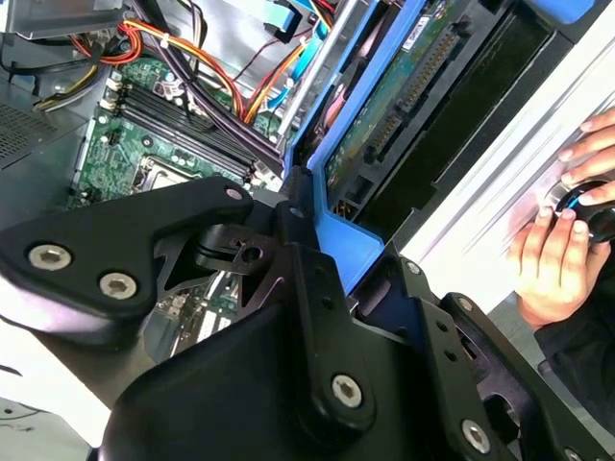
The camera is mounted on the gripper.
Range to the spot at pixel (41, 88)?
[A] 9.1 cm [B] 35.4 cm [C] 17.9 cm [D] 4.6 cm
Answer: [B]
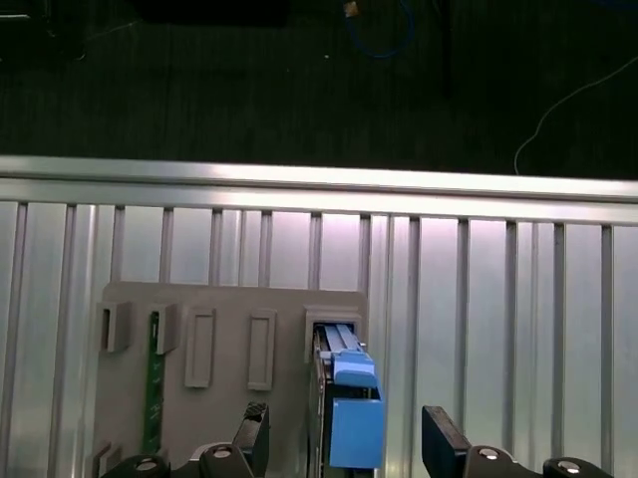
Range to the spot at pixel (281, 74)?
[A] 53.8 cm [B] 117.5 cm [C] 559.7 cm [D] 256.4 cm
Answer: [B]
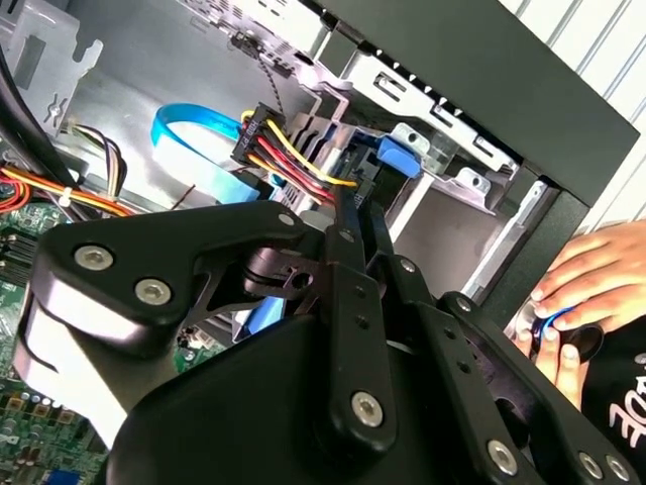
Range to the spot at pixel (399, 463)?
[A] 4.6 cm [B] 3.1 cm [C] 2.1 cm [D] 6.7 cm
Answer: [D]
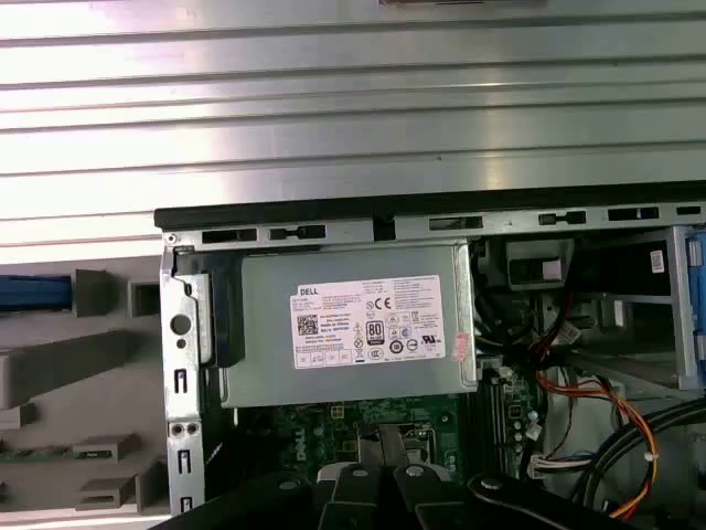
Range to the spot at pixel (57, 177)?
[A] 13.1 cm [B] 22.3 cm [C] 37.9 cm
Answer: [C]
